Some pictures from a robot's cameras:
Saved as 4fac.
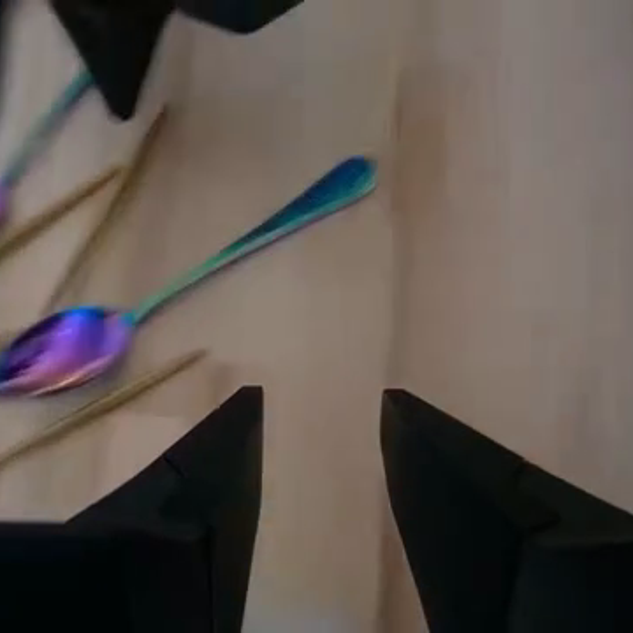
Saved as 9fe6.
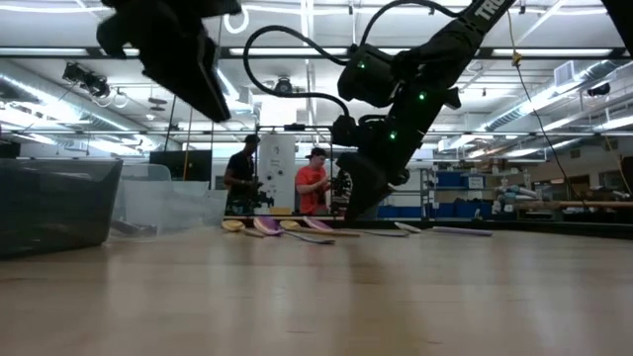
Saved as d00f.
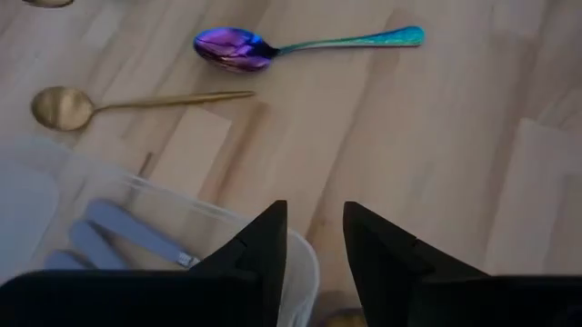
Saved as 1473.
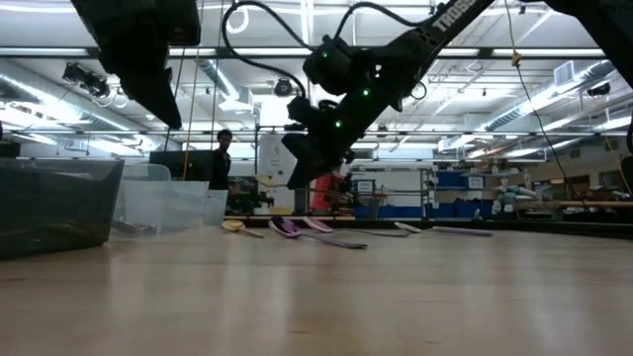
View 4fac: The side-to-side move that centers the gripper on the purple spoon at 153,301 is 73 millimeters to the left.
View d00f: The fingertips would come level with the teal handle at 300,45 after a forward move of 193 millimeters.
